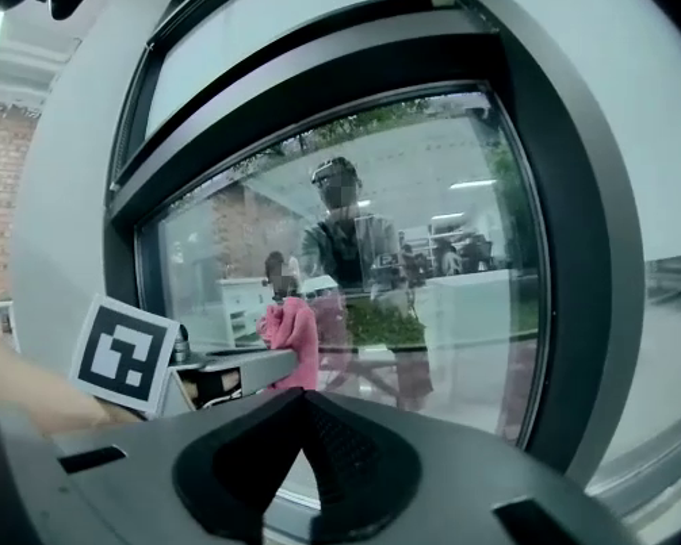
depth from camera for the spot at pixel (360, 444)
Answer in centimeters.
About 5.8 centimeters

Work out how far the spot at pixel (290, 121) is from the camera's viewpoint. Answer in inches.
About 10.9 inches

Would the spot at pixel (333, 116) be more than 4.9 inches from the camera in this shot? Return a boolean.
True

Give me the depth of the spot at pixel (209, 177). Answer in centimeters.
About 36.1 centimeters

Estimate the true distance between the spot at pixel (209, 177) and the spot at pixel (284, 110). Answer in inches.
About 8.9 inches

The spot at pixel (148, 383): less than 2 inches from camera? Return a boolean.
False

